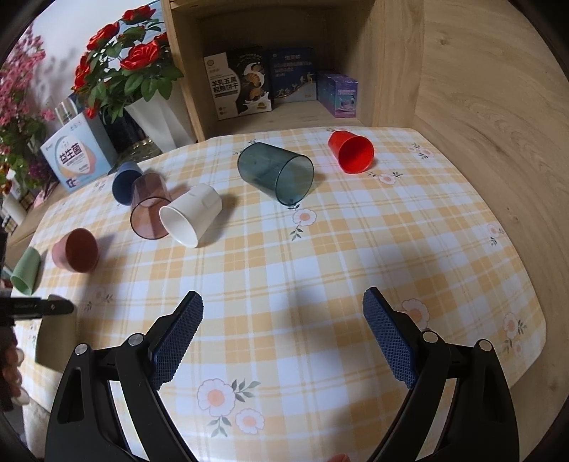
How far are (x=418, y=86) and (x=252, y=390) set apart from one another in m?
0.658

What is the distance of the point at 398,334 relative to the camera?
70 mm

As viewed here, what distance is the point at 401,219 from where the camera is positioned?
26.8cm

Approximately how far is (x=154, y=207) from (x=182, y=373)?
0.708ft

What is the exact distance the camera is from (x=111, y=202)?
367 millimetres

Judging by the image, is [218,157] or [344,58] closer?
[218,157]

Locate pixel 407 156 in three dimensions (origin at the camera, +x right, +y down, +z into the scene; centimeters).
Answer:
(25.3, -15.9, 36.6)

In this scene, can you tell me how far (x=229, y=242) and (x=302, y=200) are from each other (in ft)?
0.374

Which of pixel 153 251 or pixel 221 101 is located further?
pixel 221 101

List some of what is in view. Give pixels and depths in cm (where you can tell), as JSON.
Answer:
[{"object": "flower vase", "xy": [156, 117], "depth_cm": 38.5}, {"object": "tablecloth", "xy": [320, 266], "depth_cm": 23.4}, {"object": "box", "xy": [76, 154]}]

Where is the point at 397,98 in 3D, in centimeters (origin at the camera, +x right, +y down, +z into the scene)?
(28.2, -33.5, 40.1)

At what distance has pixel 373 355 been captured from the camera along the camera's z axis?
0.164 m

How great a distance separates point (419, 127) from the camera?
42.9 centimetres

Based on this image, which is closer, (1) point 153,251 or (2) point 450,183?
(1) point 153,251

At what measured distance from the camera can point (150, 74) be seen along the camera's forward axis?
0.926 feet

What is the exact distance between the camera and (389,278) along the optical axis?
0.217 m

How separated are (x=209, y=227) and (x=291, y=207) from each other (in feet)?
0.379

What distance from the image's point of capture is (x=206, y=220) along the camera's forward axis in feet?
0.839
